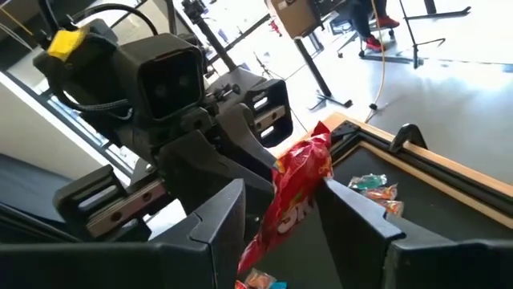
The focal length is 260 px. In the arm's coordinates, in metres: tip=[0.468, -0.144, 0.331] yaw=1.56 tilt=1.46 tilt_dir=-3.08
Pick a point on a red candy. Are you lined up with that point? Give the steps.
Red candy: at (303, 165)
Going straight down, the gripper lands at: (286, 189)
Error right in the picture: about 0.010 m
Error up in the picture: about 0.004 m
Picture right, in the arm's axes = (cos(yaw), sin(yaw)) = (cos(1.56), sin(1.56)) = (0.011, 1.000)
Picture up, in the arm's axes = (-sin(yaw), cos(yaw)) = (-1.000, 0.011)
Move = error right * picture right + error up * picture up = 0.010 * (0.011, 1.000) + 0.004 * (-1.000, 0.011) = (-0.004, 0.010) m
Goal = tip + move = (0.468, -0.144) + (-0.004, 0.010) = (0.464, -0.134) m
Distance to move = sqrt((-0.004)^2 + 0.010^2) = 0.011 m
Lined up (within 0.02 m)? 0.011 < 0.02, so yes
